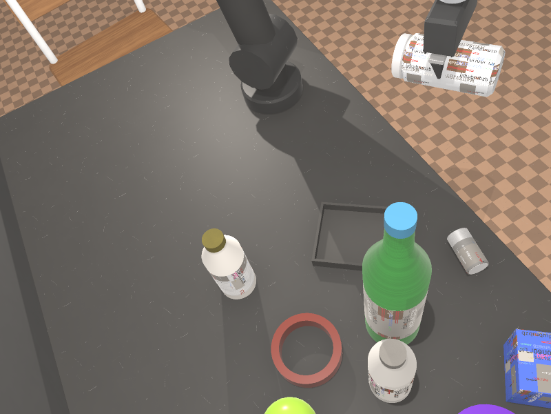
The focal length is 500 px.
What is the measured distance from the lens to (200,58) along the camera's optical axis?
1079 mm

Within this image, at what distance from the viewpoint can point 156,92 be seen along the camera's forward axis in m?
1.047

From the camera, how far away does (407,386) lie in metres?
0.596

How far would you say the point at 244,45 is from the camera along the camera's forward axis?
2.807ft

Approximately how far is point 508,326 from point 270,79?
54.6 cm

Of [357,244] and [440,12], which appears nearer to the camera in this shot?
[440,12]

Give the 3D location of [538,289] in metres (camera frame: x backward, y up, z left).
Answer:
(-0.703, -0.116, -0.370)

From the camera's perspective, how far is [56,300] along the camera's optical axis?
32.58 inches

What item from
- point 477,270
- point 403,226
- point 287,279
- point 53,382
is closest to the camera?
point 403,226

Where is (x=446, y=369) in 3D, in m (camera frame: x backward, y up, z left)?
(-0.669, -0.218, -0.230)

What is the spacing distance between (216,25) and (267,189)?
0.475 meters

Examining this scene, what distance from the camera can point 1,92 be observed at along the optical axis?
2517 mm

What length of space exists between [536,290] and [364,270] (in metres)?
0.308

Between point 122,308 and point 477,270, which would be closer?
point 477,270

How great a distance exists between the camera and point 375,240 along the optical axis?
0.782m

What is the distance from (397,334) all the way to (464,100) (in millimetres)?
1588

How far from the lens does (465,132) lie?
1912 mm
